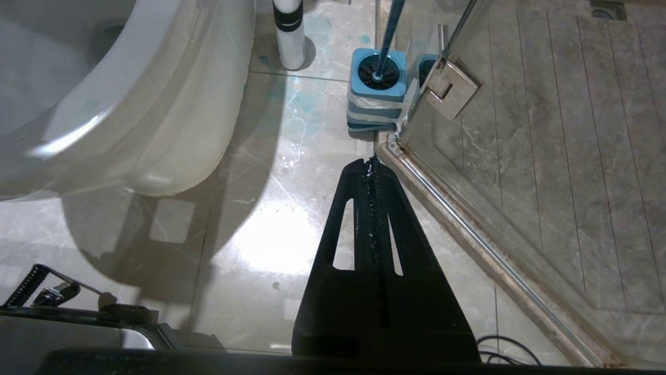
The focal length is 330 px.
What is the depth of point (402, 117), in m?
0.66
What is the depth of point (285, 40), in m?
0.71
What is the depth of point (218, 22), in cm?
46.2
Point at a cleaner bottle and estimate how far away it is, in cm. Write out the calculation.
Position in the image: (292, 60)
Edge pixels: (277, 35), (304, 33)
Apparent size = √((304 - 277)² + (35 - 33)²) = 27 px
Real size ≈ 5.7 cm
Depth = focal length · real size / apparent size = 330 · 5.7 / 27 = 69.7 cm
